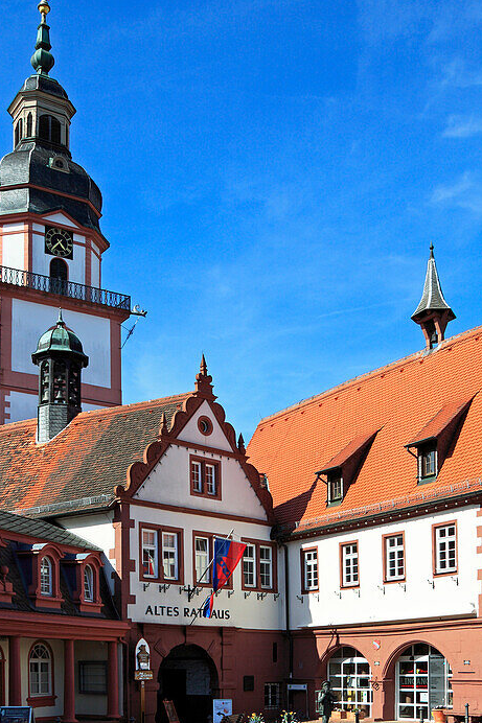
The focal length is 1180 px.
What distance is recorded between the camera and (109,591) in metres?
36.3

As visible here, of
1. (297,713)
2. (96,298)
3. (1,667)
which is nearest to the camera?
(1,667)

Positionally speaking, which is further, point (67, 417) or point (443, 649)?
point (67, 417)

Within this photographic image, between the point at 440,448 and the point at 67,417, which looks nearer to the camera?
the point at 440,448

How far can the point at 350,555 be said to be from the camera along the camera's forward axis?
40384 millimetres

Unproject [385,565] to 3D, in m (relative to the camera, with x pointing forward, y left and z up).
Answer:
(38.46, -4.67, -6.61)

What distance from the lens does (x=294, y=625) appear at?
1667 inches

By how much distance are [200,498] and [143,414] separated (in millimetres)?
3581

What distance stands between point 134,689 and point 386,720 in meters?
7.94

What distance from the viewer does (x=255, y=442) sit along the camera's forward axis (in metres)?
51.6

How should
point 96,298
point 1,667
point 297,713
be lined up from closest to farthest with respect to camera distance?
point 1,667
point 297,713
point 96,298

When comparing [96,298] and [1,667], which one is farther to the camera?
[96,298]

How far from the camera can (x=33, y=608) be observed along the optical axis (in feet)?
105

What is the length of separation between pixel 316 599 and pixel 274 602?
1.93 meters

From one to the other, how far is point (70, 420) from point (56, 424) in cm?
60

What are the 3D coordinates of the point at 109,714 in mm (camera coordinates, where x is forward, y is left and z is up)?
(34975, 3846, -10307)

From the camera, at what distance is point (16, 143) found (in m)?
61.2

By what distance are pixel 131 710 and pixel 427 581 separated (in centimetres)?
972

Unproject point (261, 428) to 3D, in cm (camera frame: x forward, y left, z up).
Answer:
(5203, -92, -296)

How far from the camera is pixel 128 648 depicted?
36082mm

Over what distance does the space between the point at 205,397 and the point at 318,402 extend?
861 centimetres

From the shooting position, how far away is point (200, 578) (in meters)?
39.3

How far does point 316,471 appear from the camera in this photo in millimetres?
44523
